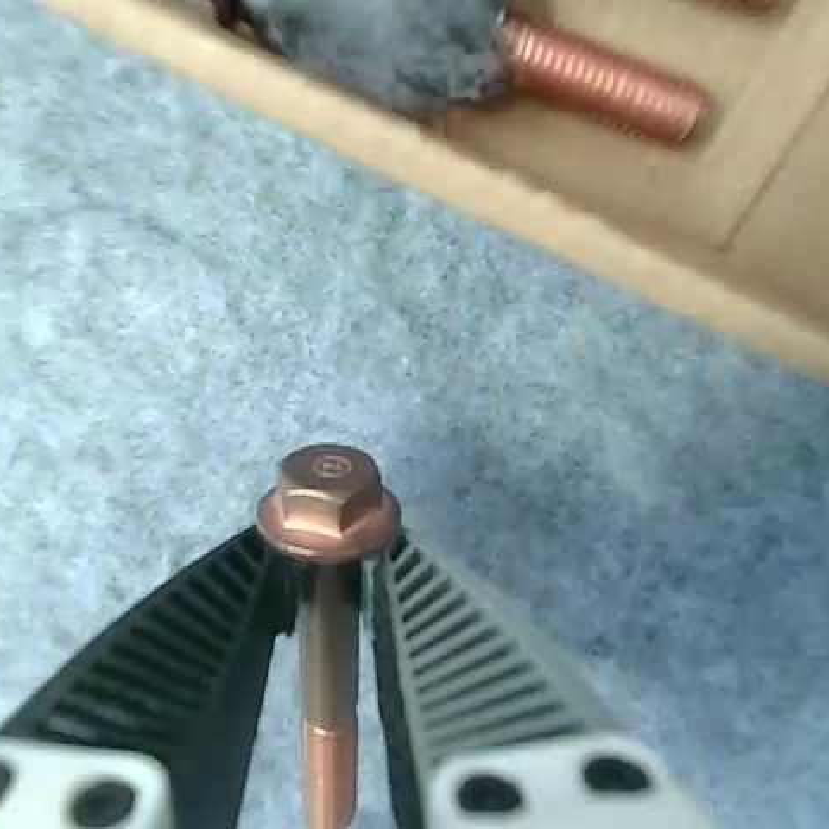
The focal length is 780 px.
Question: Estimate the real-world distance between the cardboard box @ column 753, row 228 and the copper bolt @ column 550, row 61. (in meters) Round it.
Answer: Around 0.04 m

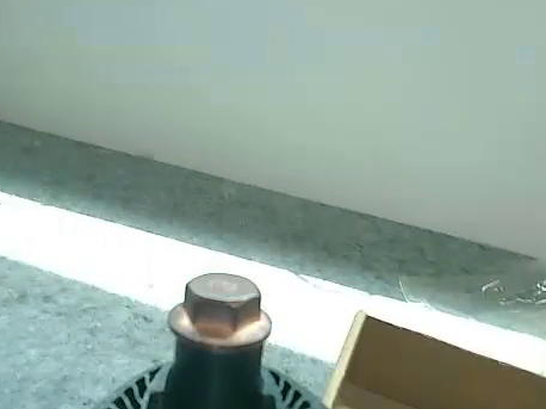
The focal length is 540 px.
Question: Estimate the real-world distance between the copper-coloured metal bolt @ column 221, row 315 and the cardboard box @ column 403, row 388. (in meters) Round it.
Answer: Around 0.21 m

